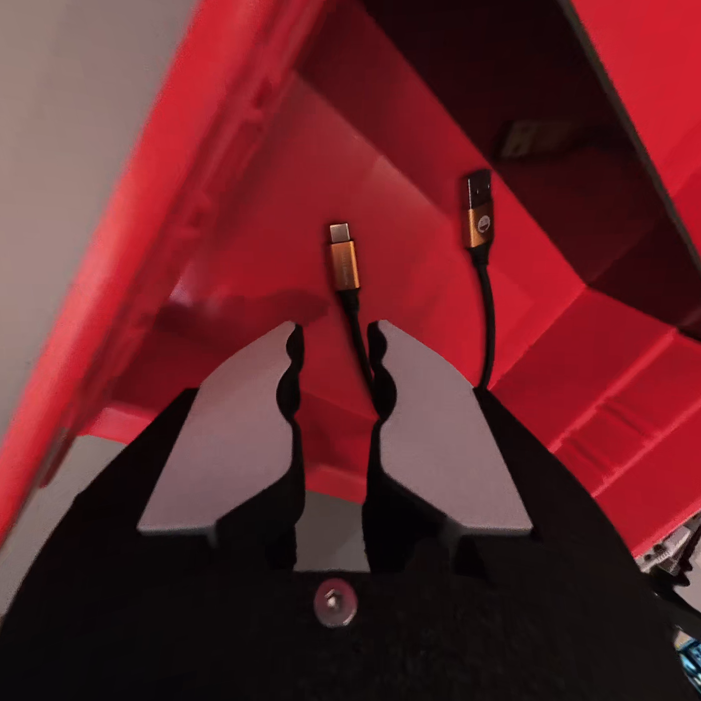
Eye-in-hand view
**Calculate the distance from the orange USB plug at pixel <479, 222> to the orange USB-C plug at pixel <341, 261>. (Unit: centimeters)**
6 cm

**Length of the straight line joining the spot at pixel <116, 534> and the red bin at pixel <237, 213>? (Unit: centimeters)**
11 cm

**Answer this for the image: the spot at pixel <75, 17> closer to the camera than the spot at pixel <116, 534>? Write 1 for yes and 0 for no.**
0

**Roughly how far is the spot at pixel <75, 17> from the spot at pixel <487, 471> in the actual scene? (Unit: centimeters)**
16 cm

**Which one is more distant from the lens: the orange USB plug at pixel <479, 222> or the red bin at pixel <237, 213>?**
The orange USB plug

